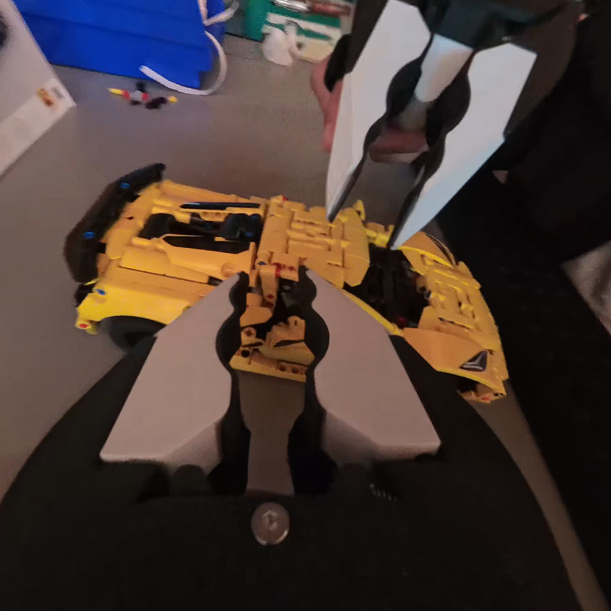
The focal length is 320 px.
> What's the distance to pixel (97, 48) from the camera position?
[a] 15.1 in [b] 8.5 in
a
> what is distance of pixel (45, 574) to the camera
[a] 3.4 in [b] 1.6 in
b
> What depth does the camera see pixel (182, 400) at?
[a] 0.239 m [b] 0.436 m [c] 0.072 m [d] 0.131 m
c
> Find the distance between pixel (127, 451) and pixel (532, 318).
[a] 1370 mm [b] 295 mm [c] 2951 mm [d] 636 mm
b
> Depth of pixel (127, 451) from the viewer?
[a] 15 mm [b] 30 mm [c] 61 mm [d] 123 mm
c
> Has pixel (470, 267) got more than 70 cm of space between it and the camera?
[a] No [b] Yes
a
